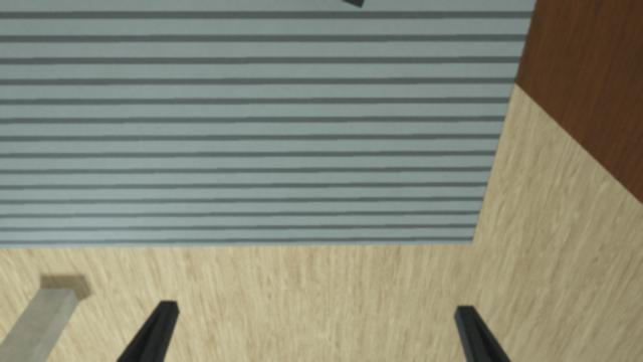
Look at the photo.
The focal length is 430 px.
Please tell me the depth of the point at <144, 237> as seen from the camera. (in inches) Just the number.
22.4
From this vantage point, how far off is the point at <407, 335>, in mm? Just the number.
2080
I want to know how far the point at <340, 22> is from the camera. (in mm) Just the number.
419
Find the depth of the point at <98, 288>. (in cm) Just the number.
186.3
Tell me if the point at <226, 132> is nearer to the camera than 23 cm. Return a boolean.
False
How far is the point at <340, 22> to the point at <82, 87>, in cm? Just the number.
27.8
